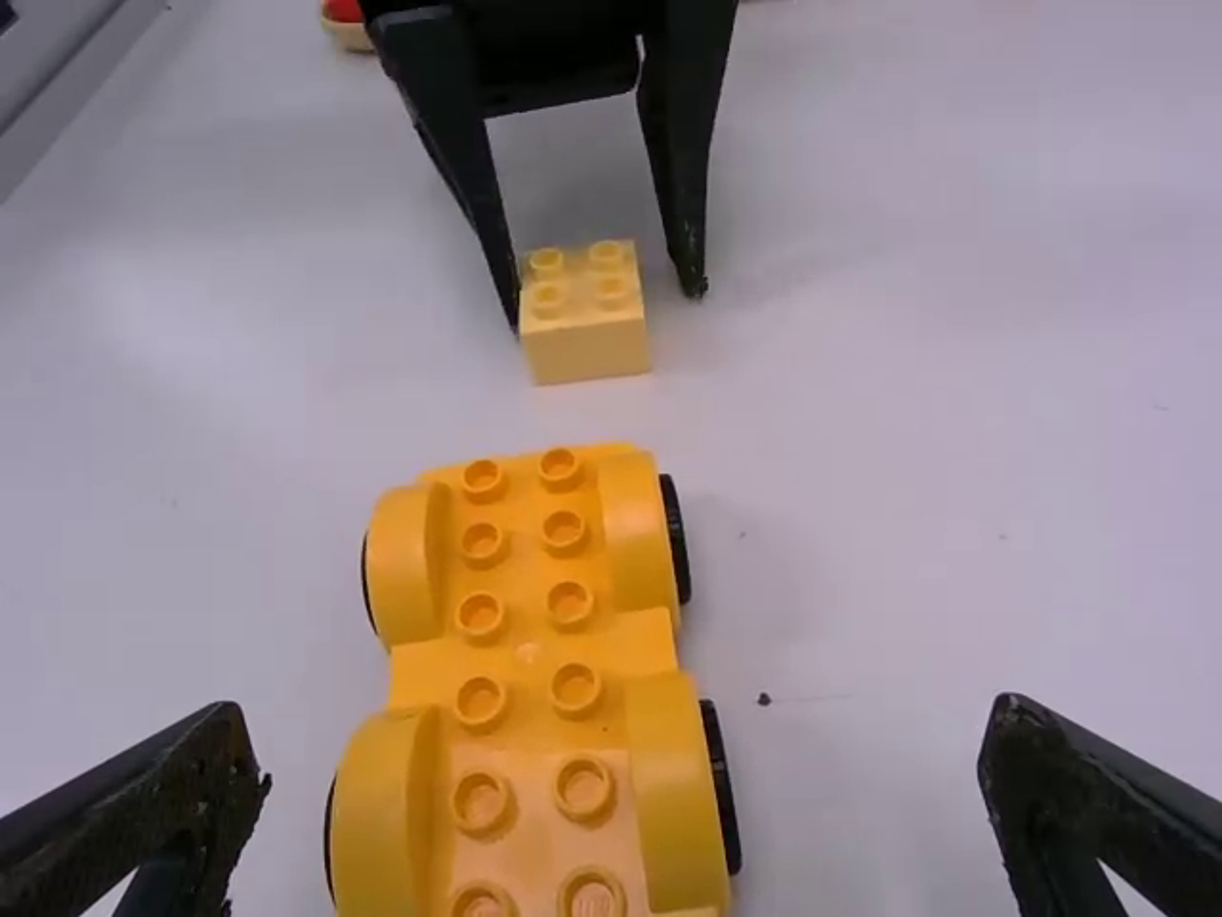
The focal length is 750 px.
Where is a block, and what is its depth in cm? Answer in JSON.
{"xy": [583, 329], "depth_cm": 18.9}
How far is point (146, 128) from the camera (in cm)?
33.9
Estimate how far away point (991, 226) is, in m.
0.226
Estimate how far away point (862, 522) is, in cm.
16.5
